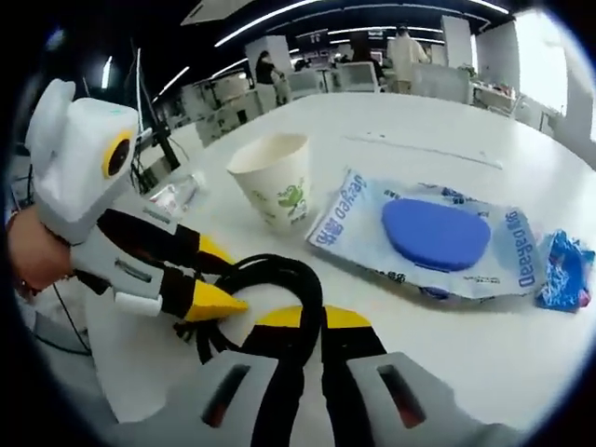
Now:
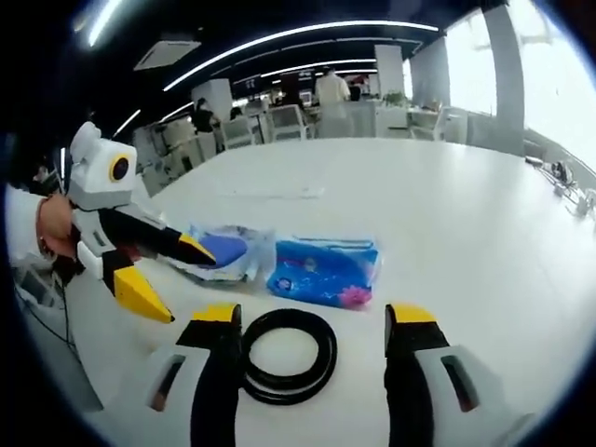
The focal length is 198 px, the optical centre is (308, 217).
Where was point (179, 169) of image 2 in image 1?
[233, 121]
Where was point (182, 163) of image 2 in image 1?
[236, 116]
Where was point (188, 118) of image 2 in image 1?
[241, 75]
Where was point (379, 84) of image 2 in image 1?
[446, 56]
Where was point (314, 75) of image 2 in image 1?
[385, 36]
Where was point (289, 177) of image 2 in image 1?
[443, 131]
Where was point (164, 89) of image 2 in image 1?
[215, 45]
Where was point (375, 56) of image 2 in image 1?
[442, 27]
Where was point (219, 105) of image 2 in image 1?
[277, 61]
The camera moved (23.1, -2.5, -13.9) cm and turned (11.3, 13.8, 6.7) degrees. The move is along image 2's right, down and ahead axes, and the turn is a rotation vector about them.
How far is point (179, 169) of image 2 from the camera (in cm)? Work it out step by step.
In image 1: (233, 121)
Lens distortion: too large to triangulate
Depth by eye ≈ 394.2 cm
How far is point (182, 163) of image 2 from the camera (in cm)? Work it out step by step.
In image 1: (236, 116)
Lens distortion: too large to triangulate
Depth by eye ≈ 399.1 cm
